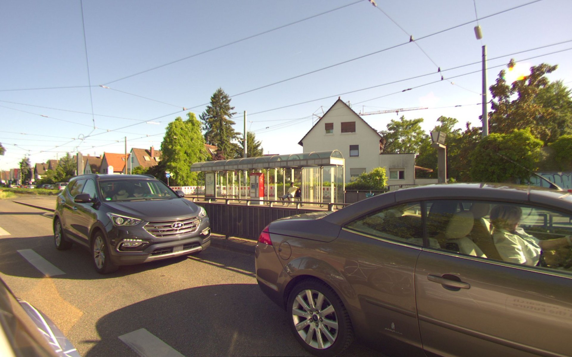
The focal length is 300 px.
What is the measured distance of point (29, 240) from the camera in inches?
309

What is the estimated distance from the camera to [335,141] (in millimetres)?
36400

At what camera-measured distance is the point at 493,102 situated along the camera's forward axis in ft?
76.4

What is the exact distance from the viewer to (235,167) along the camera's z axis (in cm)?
1927

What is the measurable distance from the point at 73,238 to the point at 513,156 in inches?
869

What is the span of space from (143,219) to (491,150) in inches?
830

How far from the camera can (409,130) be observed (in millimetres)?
53491

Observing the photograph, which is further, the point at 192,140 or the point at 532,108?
the point at 192,140

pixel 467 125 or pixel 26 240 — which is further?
pixel 467 125

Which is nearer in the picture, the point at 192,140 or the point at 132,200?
the point at 132,200

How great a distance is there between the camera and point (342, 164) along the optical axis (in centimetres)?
1535

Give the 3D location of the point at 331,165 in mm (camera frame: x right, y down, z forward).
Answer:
(2710, -645, 16085)

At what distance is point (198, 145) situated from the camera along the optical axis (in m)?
48.2

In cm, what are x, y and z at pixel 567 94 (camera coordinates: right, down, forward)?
(3510, -989, 3651)

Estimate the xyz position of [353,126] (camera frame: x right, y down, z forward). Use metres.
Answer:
(8.74, -5.96, 35.96)

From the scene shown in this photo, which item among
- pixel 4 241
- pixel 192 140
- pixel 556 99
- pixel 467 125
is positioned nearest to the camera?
pixel 4 241

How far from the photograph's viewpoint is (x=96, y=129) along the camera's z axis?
20588 millimetres

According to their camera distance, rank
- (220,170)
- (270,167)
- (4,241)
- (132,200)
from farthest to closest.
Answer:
(220,170) → (270,167) → (4,241) → (132,200)

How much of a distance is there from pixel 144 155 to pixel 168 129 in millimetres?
32324

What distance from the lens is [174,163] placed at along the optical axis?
44.4 metres

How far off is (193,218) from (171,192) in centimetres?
151

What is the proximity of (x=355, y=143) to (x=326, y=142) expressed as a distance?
142 inches

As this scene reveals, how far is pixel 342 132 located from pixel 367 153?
3.90 metres
